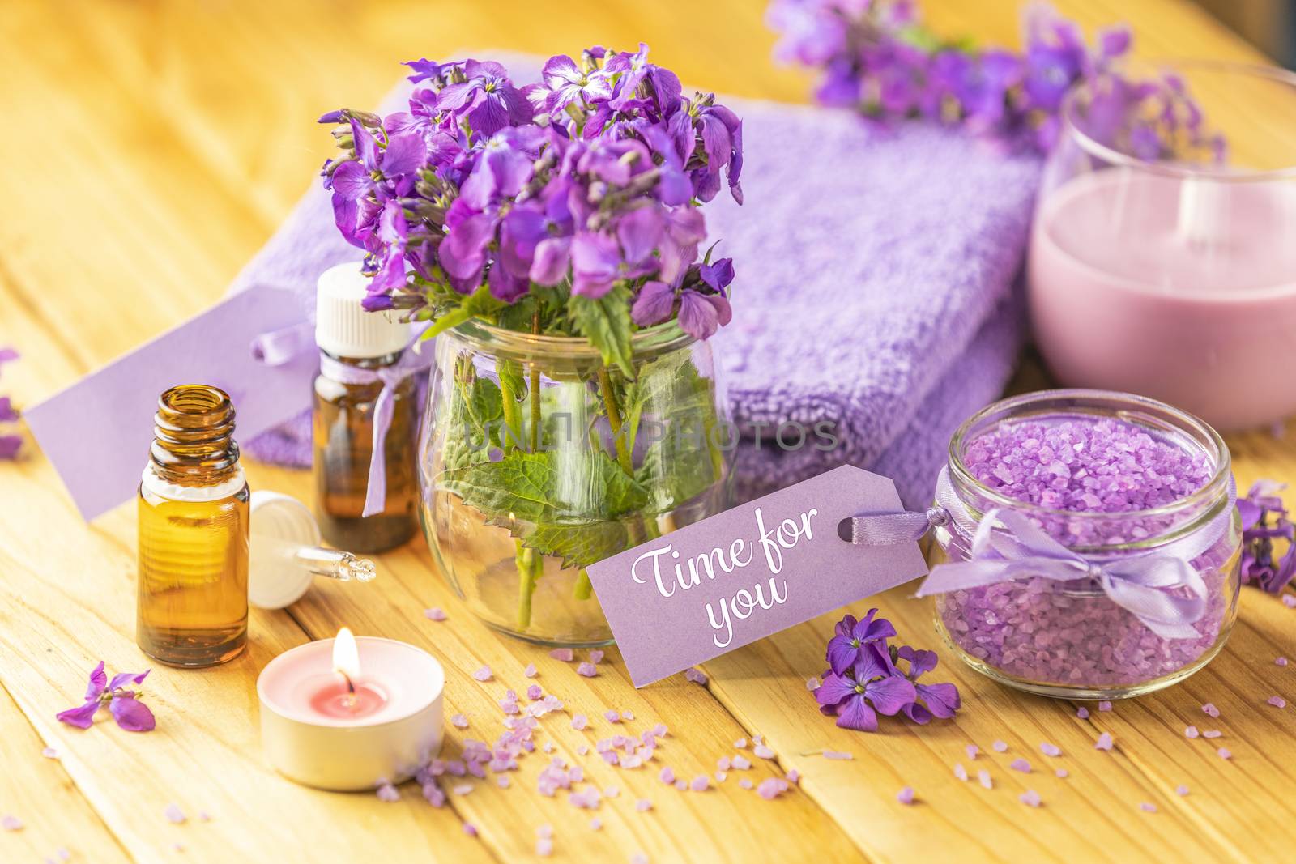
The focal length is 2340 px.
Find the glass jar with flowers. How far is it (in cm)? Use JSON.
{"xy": [550, 315], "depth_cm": 52.1}
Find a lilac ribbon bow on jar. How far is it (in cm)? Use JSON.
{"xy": [1049, 559], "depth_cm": 52.0}
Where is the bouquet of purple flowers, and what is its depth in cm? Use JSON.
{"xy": [542, 197], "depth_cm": 48.8}
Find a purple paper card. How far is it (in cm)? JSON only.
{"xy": [749, 574], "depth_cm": 54.6}
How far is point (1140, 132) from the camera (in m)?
0.71
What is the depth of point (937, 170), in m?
0.74
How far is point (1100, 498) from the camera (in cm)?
53.0
